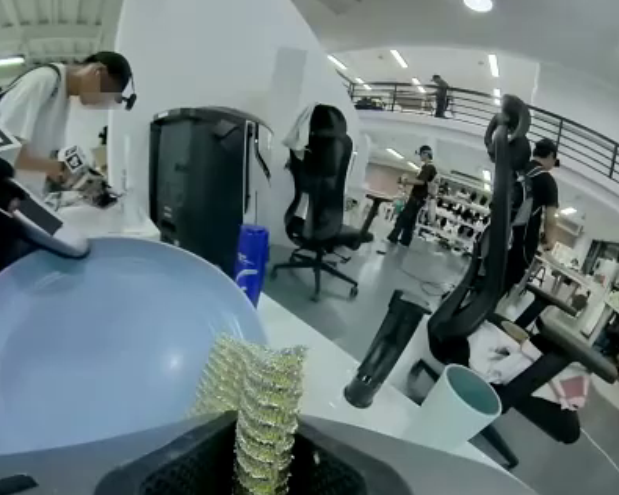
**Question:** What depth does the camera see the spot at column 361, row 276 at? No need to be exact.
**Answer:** Around 7 feet

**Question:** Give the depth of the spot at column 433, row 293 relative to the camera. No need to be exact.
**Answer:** Around 8 feet

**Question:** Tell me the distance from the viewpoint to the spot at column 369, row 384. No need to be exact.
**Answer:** Around 1 foot

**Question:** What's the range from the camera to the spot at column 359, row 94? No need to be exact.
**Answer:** Around 21 feet

